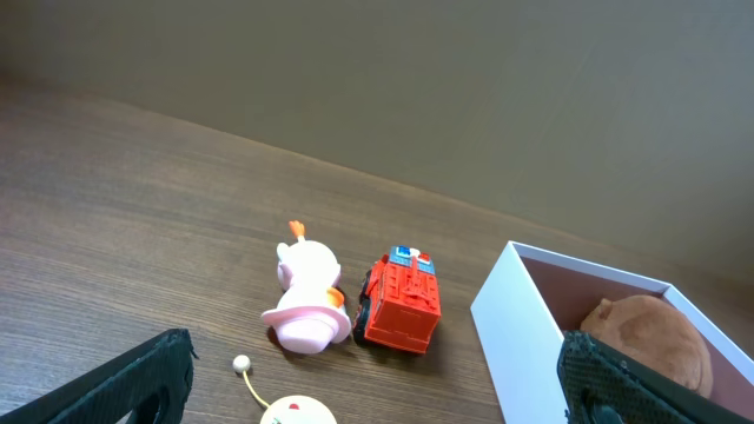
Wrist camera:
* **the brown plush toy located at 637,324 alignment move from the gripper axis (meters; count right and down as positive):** (0.238, 0.172)
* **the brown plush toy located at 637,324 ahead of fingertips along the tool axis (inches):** 7.7
